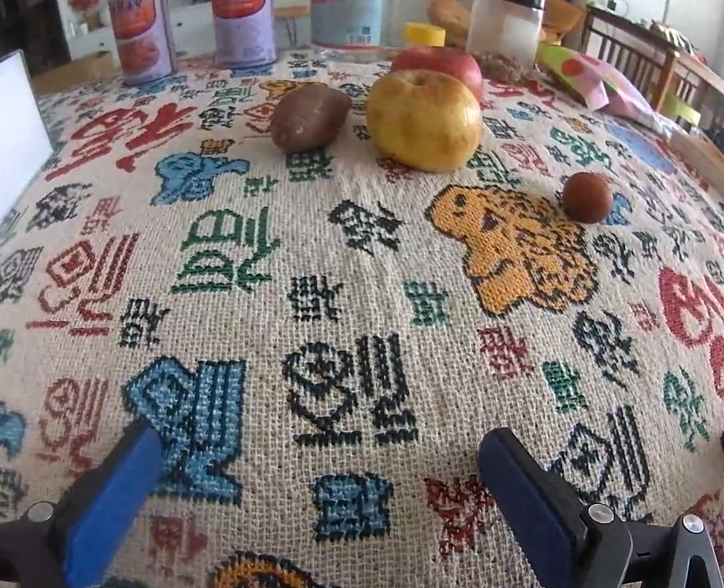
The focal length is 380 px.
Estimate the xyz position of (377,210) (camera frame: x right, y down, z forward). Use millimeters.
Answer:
(8, -40, 182)

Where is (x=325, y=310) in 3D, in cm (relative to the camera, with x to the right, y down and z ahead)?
(-1.3, 0.6, 14.0)

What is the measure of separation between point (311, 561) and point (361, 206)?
14.9cm

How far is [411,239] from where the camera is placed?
171mm

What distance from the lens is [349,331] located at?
0.134m

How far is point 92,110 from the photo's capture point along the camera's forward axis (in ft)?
0.905

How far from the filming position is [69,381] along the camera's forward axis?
0.356 ft

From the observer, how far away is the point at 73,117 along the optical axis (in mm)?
271

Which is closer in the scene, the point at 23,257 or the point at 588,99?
the point at 23,257

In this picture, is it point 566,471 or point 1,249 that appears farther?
point 1,249

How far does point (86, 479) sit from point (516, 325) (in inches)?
5.91

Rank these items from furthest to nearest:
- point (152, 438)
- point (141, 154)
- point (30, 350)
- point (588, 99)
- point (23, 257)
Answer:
point (588, 99)
point (141, 154)
point (23, 257)
point (30, 350)
point (152, 438)

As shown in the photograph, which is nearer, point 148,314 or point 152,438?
point 152,438

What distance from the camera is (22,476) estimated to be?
0.081 m

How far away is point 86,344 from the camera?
0.120 meters

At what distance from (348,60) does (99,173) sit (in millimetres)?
275

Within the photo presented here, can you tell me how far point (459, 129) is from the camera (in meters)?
0.180

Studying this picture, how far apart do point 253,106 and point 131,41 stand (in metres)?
0.191

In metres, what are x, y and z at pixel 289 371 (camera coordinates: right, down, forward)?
(-0.024, 0.025, 0.122)

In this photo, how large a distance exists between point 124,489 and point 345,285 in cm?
10.5

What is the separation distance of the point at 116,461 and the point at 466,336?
12.0 cm

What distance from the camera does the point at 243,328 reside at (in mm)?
131

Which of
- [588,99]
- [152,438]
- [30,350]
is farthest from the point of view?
[588,99]
